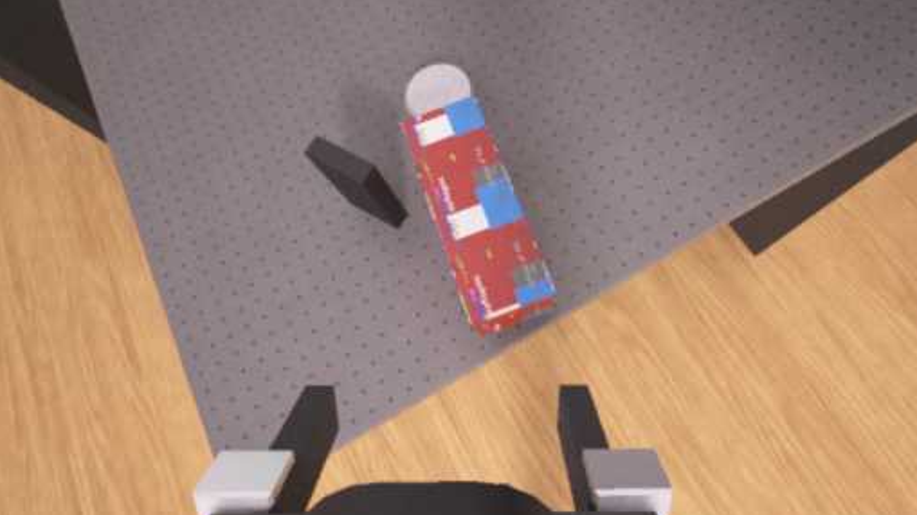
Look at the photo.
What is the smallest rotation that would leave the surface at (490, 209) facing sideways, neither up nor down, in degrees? 90°
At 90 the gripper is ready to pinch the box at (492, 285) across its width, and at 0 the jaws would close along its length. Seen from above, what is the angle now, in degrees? 71°
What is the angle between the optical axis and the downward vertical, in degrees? 20°
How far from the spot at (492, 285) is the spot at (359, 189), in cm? 16.7 centimetres
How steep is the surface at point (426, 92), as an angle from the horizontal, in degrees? 0°
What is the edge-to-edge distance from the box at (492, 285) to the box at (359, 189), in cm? 3.4 centimetres
